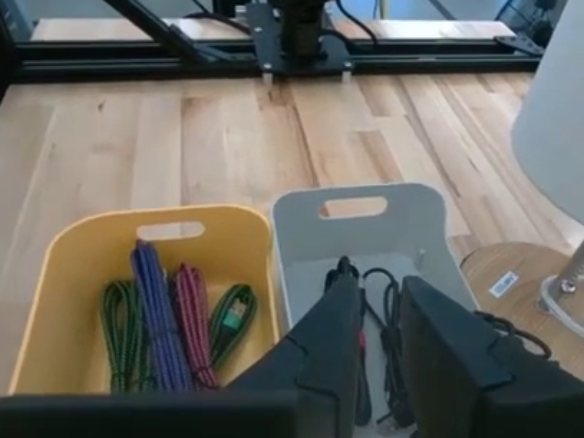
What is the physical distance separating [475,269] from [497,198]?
0.141 metres

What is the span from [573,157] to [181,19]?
0.672 metres

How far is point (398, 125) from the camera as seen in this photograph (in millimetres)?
568

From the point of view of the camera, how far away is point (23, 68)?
1.973 feet

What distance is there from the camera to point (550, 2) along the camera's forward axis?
242.5 cm

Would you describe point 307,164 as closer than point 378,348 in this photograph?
No

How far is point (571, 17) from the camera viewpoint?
202mm

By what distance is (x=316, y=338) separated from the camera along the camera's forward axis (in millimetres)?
72

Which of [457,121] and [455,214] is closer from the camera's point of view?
[455,214]

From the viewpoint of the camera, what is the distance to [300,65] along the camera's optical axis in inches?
24.16

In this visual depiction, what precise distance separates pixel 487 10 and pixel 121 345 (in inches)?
124.99

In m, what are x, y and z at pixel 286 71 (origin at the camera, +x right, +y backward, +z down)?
(-0.006, -0.605, -0.192)

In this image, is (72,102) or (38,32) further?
(38,32)

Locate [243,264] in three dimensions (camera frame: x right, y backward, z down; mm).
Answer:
(-37, -371, 36)

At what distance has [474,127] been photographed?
1.879ft

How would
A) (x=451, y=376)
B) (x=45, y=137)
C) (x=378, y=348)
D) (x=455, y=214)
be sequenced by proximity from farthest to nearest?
(x=45, y=137)
(x=455, y=214)
(x=378, y=348)
(x=451, y=376)

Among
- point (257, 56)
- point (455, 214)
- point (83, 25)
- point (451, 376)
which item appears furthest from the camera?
point (83, 25)

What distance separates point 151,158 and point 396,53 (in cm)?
39.6

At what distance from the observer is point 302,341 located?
0.071 m

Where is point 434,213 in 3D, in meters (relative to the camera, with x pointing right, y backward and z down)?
(0.115, -0.365, -0.005)

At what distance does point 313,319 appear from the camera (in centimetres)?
7.9

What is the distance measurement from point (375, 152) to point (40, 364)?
1.245 feet

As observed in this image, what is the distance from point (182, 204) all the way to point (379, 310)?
215 mm
